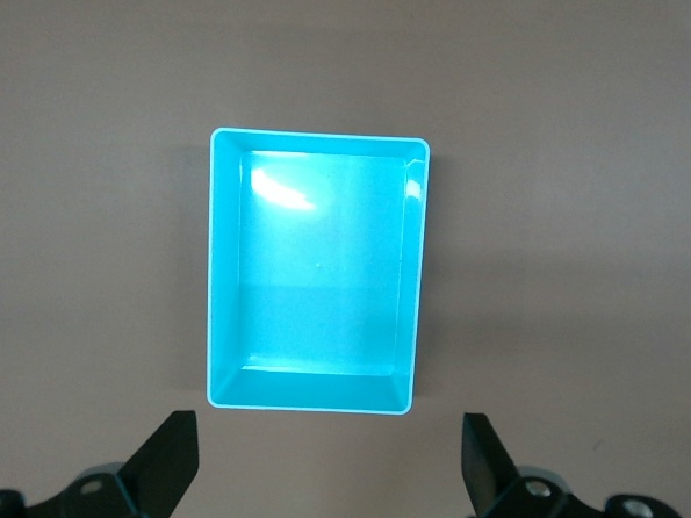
Input: how far away is the spot at pixel <504, 80> from the camera in this shot
Output: ~23.2 inches
Input: Along the viewing direction, how far away is the spot at pixel <662, 58>?
Output: ~23.1 inches
Input: How far away from the viewer does the blue container located at <318, 270> sit?
Output: ~24.3 inches
Input: Can you measure the blue container located at <318, 270> to the spot at pixel <199, 304>?
Output: ~6.7 inches
Input: Distance between the spot at pixel <662, 58> and the spot at pixel <504, 80> please
Output: ~8.4 inches
Input: Find the distance between the spot at pixel <346, 452> and the camera.
Output: ~25.2 inches
Input: How much distance lies between the spot at pixel <685, 347> and the spot at pixel <346, 452>, point to point?
Output: ~20.2 inches
